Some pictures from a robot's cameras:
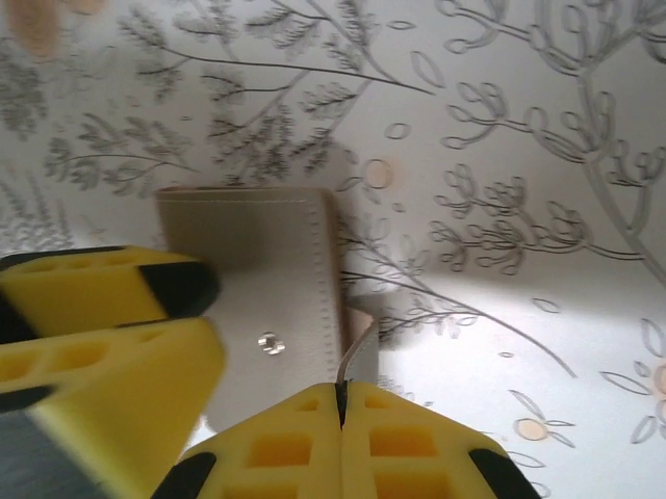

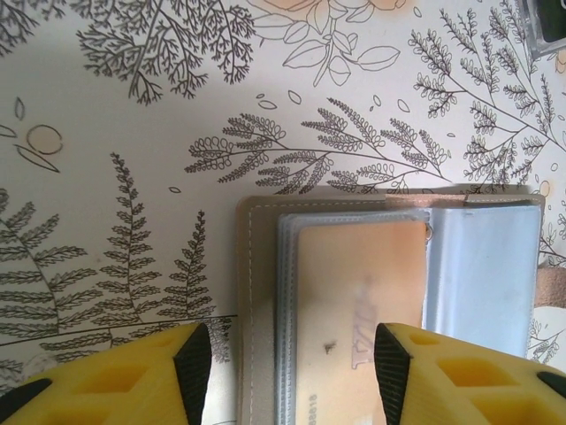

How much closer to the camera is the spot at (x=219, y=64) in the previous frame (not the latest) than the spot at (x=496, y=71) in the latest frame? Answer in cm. 2.3 cm
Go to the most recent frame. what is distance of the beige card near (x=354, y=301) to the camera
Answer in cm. Approximately 11.8 cm
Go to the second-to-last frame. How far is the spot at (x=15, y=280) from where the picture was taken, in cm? Approximately 12.1 cm
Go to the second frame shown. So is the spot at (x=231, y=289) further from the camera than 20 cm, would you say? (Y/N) N
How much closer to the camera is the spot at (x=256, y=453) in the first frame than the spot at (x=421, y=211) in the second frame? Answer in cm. 6.5 cm
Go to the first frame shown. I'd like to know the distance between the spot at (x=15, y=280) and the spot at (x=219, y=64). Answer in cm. Approximately 9.2 cm
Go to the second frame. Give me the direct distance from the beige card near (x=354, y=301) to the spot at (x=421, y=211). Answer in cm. Approximately 4.4 cm
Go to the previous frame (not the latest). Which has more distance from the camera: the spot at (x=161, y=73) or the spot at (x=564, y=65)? The spot at (x=161, y=73)
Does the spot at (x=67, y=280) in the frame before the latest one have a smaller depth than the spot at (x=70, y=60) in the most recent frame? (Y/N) N
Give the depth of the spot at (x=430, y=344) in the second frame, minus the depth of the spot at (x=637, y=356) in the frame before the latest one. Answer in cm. -2.6 cm
